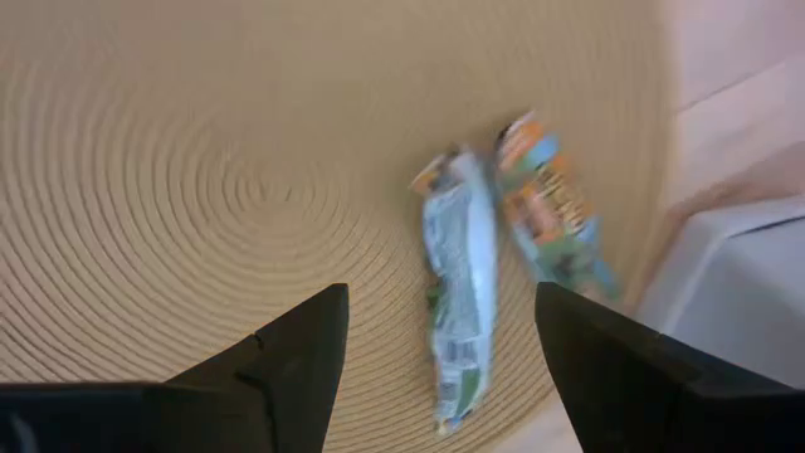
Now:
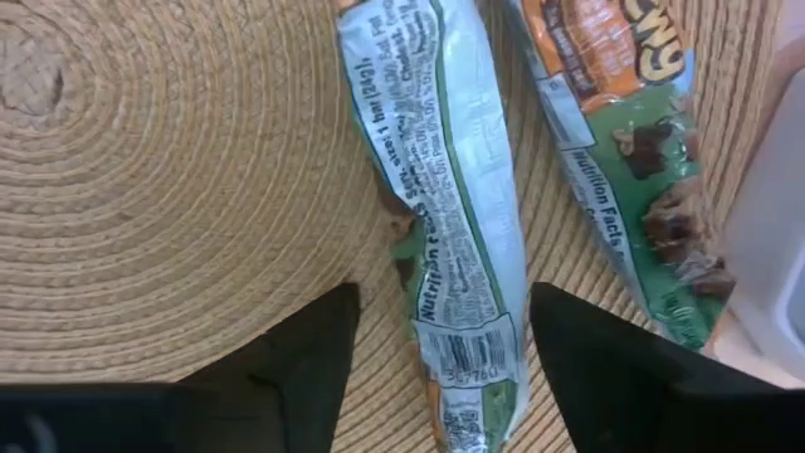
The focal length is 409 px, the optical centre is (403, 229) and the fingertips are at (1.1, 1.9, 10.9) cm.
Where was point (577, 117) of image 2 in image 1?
[531, 244]
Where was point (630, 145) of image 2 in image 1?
[558, 261]
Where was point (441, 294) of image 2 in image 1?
[448, 318]
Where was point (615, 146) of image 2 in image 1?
[550, 260]
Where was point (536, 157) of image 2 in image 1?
[510, 261]
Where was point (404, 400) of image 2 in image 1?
[416, 374]
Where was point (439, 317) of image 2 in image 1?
[445, 330]
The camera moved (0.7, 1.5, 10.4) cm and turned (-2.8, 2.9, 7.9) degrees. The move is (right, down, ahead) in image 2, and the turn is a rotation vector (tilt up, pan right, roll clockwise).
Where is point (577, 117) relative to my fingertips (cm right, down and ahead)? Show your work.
Match in image 1: (531, 244)
Lens distortion: small
With the camera's turn undone = (531, 244) rotated by (2.8, -2.9, -7.9) degrees = (508, 208)
Shift in y = 208 - 117 = 91 px
Pixels from centre = 208 - 229 = -21 px
Depth = (focal length · move down - pixels from centre · move ahead) / shift = (409 · 1.5 - (-21) · 10.4) / 91 = (613.5 - (-218.4)) / 91 = 831.9 / 91 = 9.1 cm
Right of the camera = (x - centre x) · depth / focal length = (577 - 403) · 9.1 / 409 = 3.9 cm
Down from the camera = (y - centre y) · depth / focal length = (117 - 229) · 9.1 / 409 = -2.5 cm
From the fingertips = (right, down, depth) - fingertips = (3.9, -2.5, 9.1) - (1.1, 1.9, 10.9) = (2.8, -4.4, -1.8) cm
If I closed now, would that point be between the fingertips? no
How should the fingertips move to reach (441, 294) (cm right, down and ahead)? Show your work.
Match in image 1: (448, 318)
Lens distortion: small
With the camera's turn undone = (448, 318) rotated by (2.8, -2.9, -7.9) degrees = (437, 291)
Shift in x = 437 - 441 = -4 px, too small to triangulate
Depth ≈ 8.8 cm
Right of the camera = (x - centre x) · depth / focal length = (441 - 403) · 8.8 / 409 = 0.8 cm
Down from the camera = (y - centre y) · depth / focal length = (294 - 229) · 8.8 / 409 = 1.4 cm
From the fingertips = (right, down, depth) - fingertips = (0.8, 1.4, 8.8) - (1.1, 1.9, 10.9) = (-0.3, -0.5, -2.1) cm
If I closed now, would that point be between the fingertips? maybe
